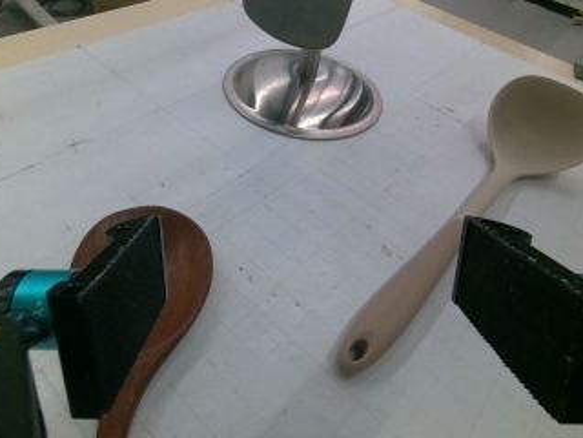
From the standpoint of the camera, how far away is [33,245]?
221 mm

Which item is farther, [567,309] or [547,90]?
[547,90]

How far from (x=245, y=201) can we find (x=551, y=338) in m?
0.22

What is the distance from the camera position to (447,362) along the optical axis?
21.8cm

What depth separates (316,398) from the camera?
193mm

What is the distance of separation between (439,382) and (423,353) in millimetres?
16

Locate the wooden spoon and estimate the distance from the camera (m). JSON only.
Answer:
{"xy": [190, 271], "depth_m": 0.216}

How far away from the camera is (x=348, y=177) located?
304 millimetres

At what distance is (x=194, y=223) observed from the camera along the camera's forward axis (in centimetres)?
23.2

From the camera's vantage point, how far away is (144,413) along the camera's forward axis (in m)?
0.17

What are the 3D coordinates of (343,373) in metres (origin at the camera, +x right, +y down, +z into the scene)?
(0.026, 0.079, 0.204)

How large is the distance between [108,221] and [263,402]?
130mm

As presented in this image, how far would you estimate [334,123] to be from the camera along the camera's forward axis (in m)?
0.34

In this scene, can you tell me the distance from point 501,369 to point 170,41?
400 millimetres

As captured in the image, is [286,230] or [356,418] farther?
[286,230]

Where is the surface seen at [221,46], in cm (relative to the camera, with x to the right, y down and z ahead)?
(-7.4, -18.0, 40.8)

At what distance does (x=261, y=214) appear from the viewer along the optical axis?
0.873 feet

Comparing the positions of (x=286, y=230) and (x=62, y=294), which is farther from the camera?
(x=286, y=230)
